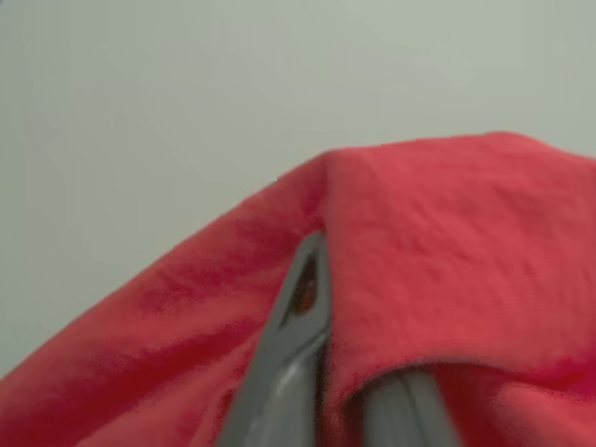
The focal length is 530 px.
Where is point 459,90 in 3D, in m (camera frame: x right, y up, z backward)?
(0.227, 0.188, -0.728)

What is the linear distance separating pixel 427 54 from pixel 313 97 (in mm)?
176

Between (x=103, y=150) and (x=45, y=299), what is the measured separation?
0.550 feet

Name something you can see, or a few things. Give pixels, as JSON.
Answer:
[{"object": "red garment", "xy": [552, 289]}]

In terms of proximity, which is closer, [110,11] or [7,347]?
[110,11]

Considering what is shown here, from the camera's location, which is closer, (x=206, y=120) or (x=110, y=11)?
(x=110, y=11)

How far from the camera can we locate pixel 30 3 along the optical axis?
1.442ft

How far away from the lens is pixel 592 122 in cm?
94.9

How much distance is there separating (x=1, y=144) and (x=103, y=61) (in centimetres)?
11.3

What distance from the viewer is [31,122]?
0.480 meters

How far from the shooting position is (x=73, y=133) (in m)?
0.501

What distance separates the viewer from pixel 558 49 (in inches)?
31.52

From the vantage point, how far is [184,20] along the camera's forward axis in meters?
0.504

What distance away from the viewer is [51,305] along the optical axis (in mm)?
566

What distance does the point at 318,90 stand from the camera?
2.013 ft

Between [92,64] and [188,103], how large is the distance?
0.096 m

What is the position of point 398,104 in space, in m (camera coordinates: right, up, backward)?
(0.131, 0.156, -0.683)
